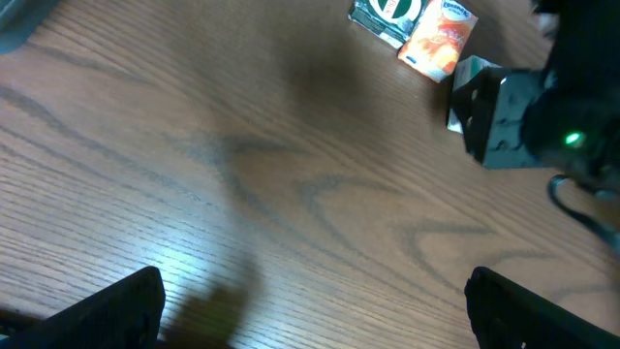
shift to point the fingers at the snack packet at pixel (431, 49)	right 114 mm, up 48 mm
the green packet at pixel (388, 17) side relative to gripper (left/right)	right
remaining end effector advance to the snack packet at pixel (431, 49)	249 mm
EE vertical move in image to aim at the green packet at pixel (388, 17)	up
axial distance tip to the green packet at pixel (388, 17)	256 mm
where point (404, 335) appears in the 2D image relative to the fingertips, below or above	below
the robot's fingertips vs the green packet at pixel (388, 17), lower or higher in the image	lower
